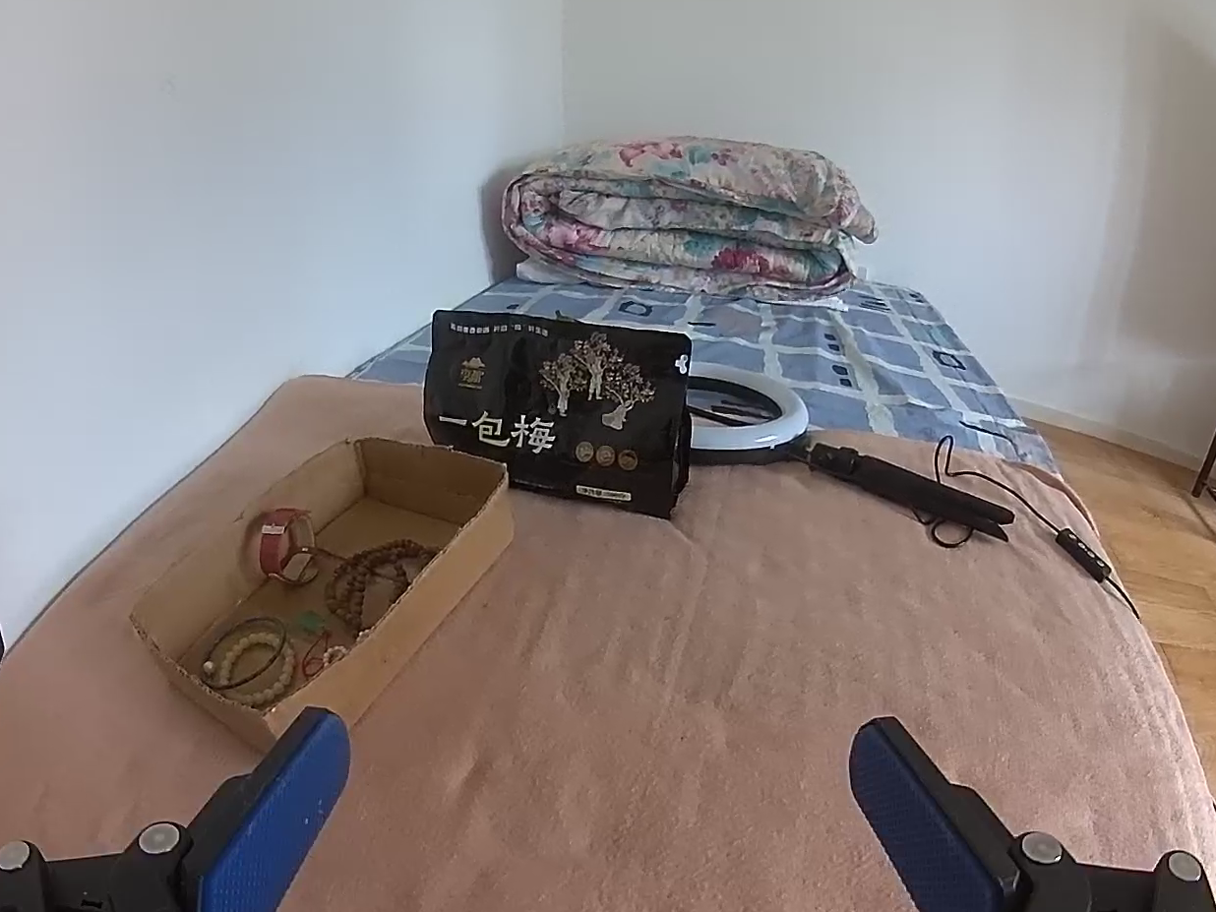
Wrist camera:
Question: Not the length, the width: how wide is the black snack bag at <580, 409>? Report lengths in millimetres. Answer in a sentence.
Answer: The estimated width of the black snack bag at <580, 409> is 146 millimetres.

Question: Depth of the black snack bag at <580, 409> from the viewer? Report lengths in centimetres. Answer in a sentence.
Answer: Relative to the camera, the black snack bag at <580, 409> sits at a depth of 49.1 centimetres.

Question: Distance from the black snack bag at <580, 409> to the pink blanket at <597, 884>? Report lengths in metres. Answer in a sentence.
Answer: The real-world distance between the pink blanket at <597, 884> and the black snack bag at <580, 409> is approximately 0.358 metres.

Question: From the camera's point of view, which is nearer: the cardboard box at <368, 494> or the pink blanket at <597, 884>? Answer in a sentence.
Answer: Of the cardboard box at <368, 494> and the pink blanket at <597, 884>, the camera is closer to the pink blanket.

